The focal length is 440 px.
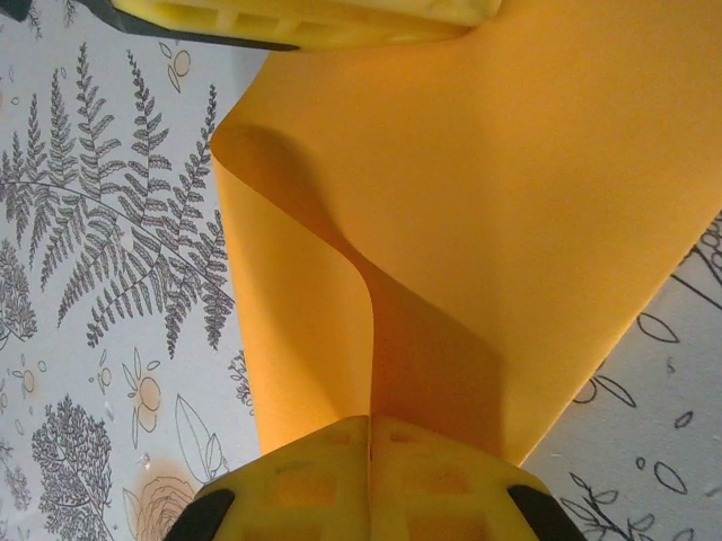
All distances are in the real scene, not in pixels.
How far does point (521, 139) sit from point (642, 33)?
0.075 ft

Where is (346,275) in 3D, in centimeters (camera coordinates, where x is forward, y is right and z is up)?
(9.7, -0.4, -0.1)

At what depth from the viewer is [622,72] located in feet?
0.228

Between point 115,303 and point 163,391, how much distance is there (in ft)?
0.117

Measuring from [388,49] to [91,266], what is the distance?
126mm

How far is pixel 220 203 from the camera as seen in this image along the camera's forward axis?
0.385ft

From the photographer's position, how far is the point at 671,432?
6.9 cm

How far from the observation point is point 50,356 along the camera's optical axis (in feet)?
0.553

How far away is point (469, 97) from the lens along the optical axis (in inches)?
3.21

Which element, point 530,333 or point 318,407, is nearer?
point 530,333

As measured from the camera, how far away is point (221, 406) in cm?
12.0

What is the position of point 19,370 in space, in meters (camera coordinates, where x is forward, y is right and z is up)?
(0.182, -0.144, -0.042)

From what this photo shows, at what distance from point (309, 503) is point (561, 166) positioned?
66 millimetres

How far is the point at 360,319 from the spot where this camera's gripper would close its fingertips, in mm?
25

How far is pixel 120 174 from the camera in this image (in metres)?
0.143

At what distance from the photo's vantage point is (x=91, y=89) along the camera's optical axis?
15.1 centimetres

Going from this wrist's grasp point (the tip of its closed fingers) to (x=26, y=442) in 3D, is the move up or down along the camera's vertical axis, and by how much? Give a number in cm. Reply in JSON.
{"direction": "down", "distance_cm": 3.6}

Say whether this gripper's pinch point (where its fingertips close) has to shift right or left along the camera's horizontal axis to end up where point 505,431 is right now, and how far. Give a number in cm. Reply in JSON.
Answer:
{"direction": "right", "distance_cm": 2.5}

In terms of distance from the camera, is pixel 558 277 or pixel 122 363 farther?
pixel 122 363

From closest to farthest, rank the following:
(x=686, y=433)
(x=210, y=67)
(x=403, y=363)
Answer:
(x=686, y=433) < (x=403, y=363) < (x=210, y=67)

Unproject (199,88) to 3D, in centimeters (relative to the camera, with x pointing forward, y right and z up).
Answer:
(12.3, -4.7, 5.1)

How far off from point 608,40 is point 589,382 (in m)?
0.057

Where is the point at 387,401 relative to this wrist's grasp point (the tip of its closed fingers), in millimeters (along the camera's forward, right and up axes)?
(-1, 4, 8)

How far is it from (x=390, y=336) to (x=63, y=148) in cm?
14.8

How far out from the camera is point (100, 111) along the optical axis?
149 millimetres

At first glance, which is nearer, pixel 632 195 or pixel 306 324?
pixel 632 195

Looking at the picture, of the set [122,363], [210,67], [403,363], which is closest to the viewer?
[403,363]
